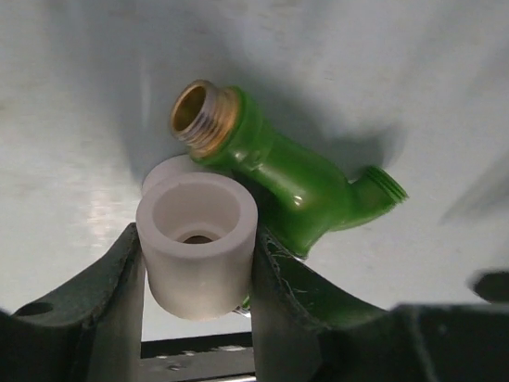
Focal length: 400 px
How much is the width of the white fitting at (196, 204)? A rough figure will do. About 31 mm.
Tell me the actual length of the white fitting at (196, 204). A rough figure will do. About 44 mm.
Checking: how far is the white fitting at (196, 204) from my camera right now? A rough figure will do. About 124 mm.
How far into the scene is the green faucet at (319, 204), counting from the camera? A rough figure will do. About 143 mm.
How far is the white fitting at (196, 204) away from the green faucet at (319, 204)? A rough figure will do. About 47 mm.
